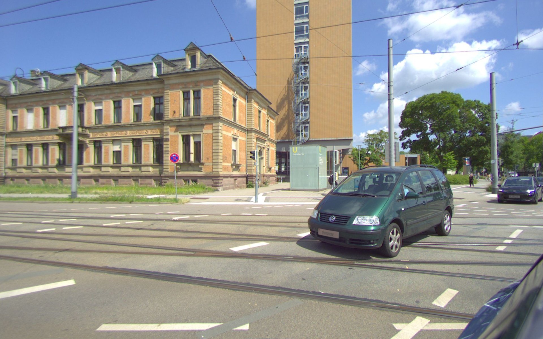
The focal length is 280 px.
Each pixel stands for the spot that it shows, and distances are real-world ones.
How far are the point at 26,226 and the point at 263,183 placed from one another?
25988 mm

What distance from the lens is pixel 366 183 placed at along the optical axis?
758cm

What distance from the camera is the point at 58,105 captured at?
32.6m

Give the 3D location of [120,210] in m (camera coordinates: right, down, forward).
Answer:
(-6.62, 1.89, 12.55)

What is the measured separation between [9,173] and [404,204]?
4495cm

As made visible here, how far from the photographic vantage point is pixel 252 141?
105 ft

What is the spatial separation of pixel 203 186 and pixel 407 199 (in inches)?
822

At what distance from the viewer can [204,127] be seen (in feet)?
85.6

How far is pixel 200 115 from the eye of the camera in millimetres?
26198

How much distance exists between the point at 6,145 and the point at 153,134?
70.5ft

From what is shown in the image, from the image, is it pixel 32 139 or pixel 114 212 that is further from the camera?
pixel 32 139

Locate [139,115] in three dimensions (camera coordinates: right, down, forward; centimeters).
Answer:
(-1359, -519, 2957)

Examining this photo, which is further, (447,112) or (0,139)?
(447,112)

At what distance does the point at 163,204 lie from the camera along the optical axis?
52.1ft

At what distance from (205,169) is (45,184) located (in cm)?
1696

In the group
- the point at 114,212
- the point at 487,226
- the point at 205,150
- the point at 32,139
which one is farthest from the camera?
the point at 32,139

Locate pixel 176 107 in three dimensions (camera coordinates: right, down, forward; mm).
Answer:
(-8842, -5441, 27044)

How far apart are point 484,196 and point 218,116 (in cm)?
2291

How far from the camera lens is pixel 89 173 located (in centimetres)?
3071

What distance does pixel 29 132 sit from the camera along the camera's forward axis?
110 feet

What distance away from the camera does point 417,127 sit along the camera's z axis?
2594 inches

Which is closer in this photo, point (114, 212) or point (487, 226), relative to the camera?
point (487, 226)

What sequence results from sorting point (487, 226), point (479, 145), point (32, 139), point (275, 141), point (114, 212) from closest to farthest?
point (487, 226) < point (114, 212) < point (32, 139) < point (275, 141) < point (479, 145)
